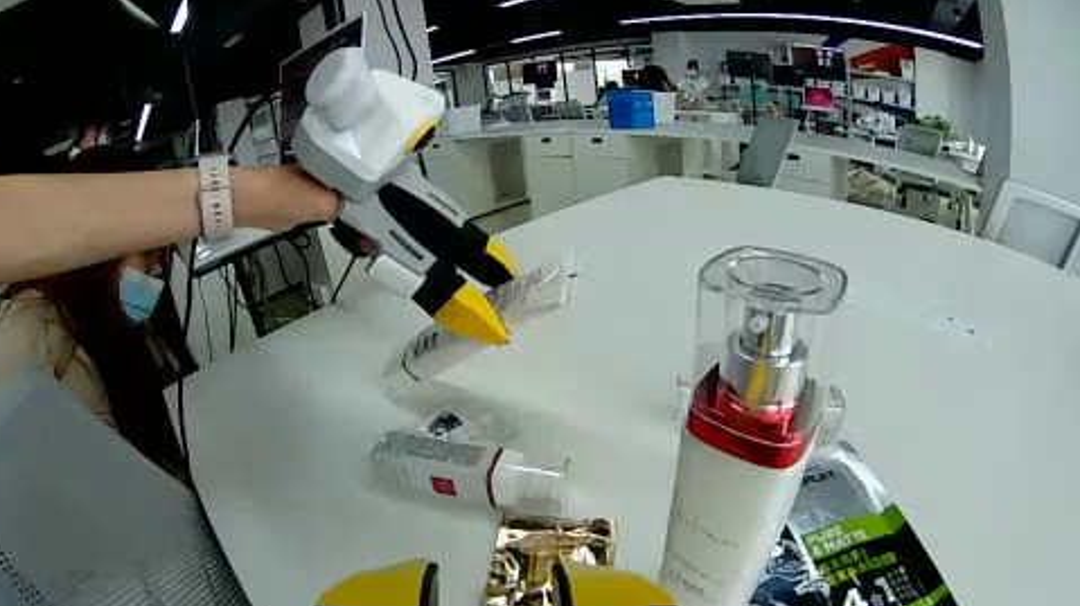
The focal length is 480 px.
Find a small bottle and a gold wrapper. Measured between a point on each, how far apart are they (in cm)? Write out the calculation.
Small bottle: pixel (488, 476), depth ≈ 25.9 cm
Gold wrapper: pixel (533, 544), depth ≈ 24.0 cm
Difference across the image ≈ 4.1 cm
Depth difference = 25.9 - 24.0 = 1.9 cm
Distance = sqrt(difference across the image^2 + depth difference^2) = sqrt(4.1^2 + 1.9^2) = 4.5 cm
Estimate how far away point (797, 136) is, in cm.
219.1
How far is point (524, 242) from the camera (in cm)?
71.5
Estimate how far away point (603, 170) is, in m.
2.64
